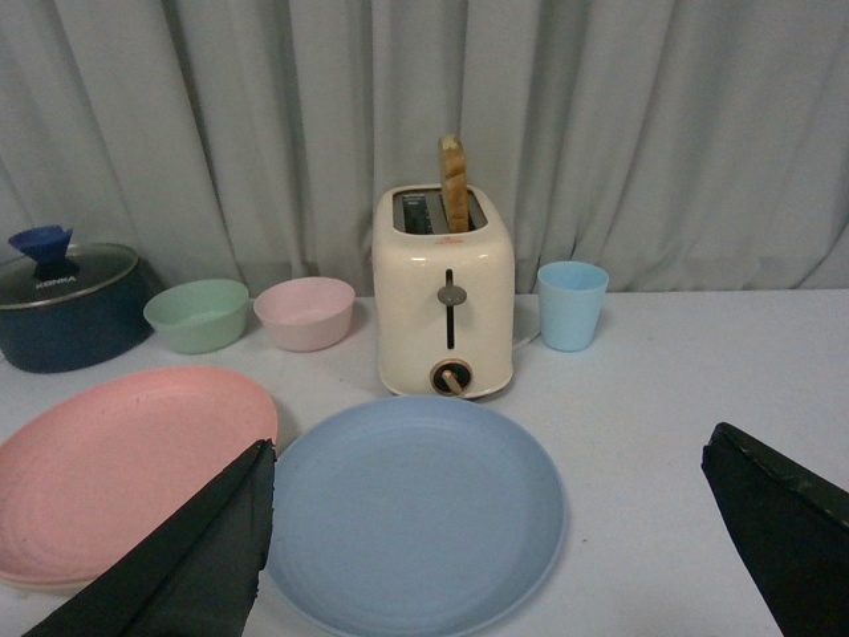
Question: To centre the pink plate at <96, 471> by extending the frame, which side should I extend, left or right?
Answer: Left

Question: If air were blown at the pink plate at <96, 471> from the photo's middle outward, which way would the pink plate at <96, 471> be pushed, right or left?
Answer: Left

